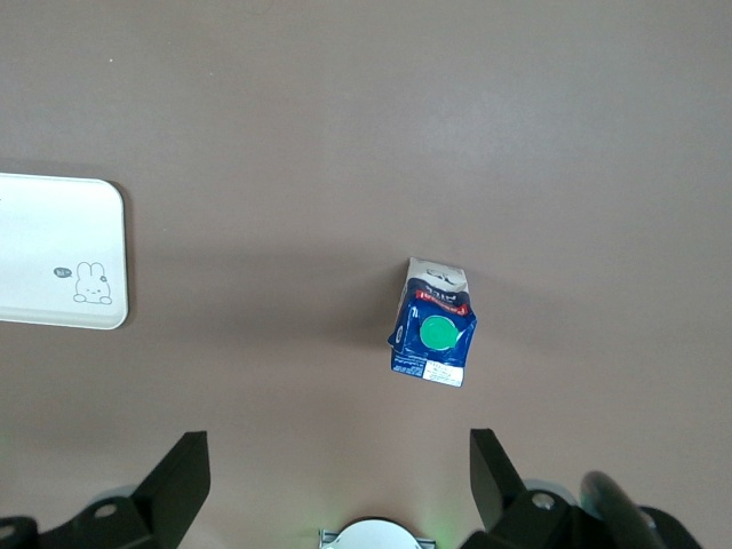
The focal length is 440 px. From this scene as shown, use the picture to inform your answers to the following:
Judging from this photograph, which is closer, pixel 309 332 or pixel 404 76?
pixel 404 76

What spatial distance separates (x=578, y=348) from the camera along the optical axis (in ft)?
2.03

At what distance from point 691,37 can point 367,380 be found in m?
0.60

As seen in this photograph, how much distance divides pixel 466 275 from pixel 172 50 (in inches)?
19.42

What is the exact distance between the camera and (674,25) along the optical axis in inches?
20.77

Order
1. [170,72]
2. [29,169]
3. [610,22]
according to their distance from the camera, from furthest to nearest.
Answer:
[29,169] → [170,72] → [610,22]

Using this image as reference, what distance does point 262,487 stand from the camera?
2.317ft

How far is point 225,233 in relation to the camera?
624 millimetres

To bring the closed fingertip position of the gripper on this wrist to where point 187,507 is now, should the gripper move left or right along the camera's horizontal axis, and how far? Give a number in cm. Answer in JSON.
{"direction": "left", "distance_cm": 4.3}

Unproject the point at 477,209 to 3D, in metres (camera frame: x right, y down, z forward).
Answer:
(0.145, -0.089, 0.590)

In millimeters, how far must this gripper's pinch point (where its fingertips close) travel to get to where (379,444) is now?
547

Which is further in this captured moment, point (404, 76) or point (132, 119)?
point (132, 119)

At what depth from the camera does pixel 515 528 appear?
9.5 centimetres

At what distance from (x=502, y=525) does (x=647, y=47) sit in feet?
2.07

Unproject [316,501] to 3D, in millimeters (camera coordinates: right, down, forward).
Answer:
(-84, 360, 704)

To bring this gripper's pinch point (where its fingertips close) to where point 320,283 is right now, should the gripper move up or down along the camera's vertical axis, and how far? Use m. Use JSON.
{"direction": "up", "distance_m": 0.050}

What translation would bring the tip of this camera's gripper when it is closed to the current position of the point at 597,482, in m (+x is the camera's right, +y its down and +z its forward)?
(0.113, 0.033, 0.033)

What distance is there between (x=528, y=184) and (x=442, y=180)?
0.11 m

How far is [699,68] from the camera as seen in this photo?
535mm

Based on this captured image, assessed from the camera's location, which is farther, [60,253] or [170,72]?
[60,253]

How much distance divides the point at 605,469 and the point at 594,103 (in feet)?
1.71

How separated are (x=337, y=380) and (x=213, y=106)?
42.0 centimetres

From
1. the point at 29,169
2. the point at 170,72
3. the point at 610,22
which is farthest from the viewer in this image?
the point at 29,169

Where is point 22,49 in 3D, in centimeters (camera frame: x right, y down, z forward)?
(-46.8, -30.6, 59.4)

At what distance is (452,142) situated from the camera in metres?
0.57

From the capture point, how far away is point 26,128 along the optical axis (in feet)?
2.01

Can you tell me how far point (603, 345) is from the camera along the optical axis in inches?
24.21
